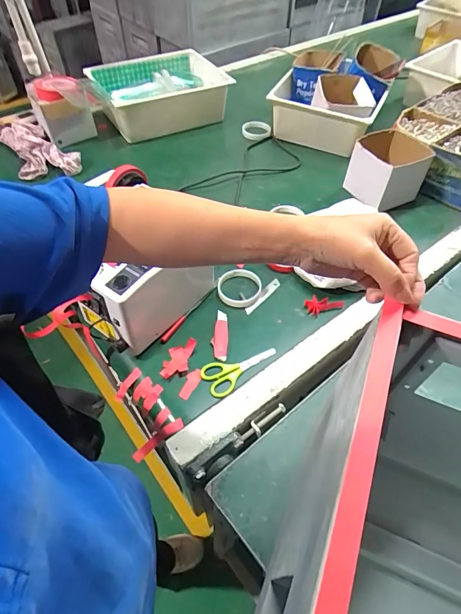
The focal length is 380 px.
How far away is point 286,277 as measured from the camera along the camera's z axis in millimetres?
760

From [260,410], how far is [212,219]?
1.137 ft

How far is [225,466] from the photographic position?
0.55m

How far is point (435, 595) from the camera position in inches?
17.71

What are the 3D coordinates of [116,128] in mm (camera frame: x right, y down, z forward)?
(-325, -511, 1087)

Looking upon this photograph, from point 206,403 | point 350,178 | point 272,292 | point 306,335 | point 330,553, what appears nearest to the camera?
point 330,553

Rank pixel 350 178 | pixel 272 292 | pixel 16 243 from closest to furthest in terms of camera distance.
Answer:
1. pixel 16 243
2. pixel 272 292
3. pixel 350 178

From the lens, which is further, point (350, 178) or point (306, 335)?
point (350, 178)

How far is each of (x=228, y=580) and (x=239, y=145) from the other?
125.4 centimetres

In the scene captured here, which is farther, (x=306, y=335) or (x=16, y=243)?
(x=306, y=335)

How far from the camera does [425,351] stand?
1.133 feet

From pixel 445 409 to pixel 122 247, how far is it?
0.36 m

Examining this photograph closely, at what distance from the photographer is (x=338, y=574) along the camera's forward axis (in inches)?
8.19

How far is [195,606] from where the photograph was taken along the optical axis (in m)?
1.01

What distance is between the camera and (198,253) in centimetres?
34.7

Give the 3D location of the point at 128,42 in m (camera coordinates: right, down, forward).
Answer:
(-0.504, -1.314, 1.889)

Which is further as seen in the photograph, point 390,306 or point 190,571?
point 190,571

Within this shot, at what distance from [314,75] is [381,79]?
0.586 feet

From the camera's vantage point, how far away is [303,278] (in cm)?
71.8

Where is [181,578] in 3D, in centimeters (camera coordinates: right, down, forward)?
(-13.5, 75.0, 105.1)

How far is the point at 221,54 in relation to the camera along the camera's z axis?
6.393ft

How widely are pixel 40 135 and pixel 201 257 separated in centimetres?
92.1

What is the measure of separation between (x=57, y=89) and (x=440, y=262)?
0.99 m
